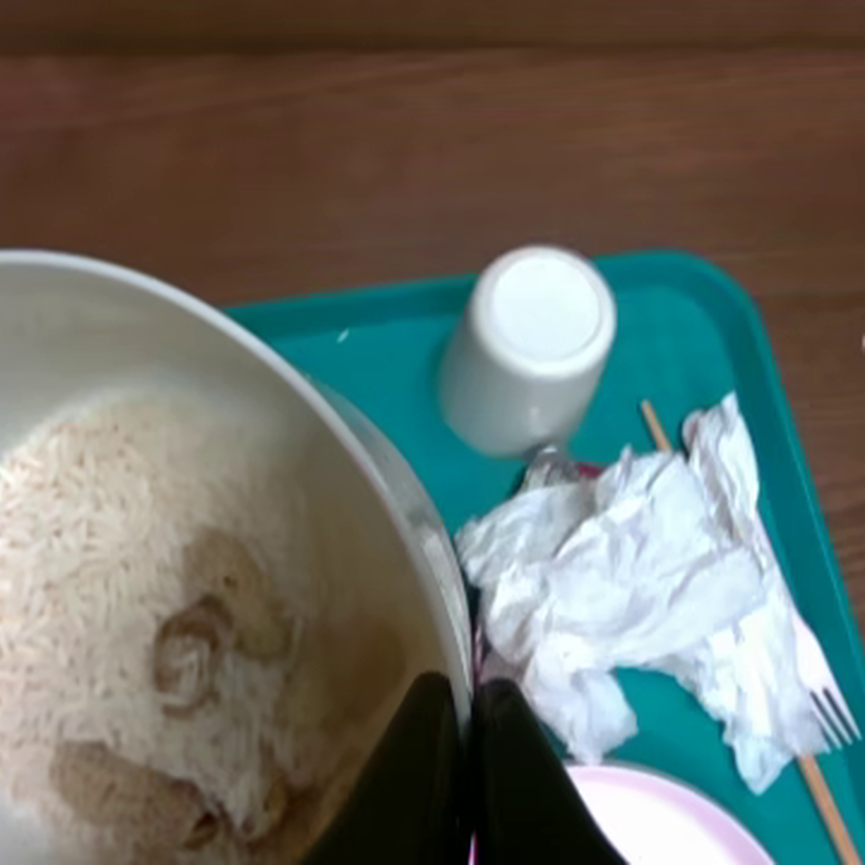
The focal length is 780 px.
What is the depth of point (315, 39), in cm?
42.2
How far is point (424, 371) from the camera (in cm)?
37.9
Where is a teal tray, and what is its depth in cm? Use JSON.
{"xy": [364, 337], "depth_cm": 38.1}
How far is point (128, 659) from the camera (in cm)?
13.2
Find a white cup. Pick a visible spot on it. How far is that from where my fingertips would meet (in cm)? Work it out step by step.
Where the fingertips would meet: at (458, 711), depth ≈ 9.5 cm
White cup: at (525, 359), depth ≈ 29.5 cm
Ahead = object depth − fingertip depth = 29.5 − 9.5 = 20.0 cm
Right of the fingertips ≈ 2.3 cm
Down from the fingertips ≈ -6.2 cm
Straight-line distance = √(ahead² + right² + down²) = √(20.0² + 2.3² + (-6.2)²) = 21.1 cm
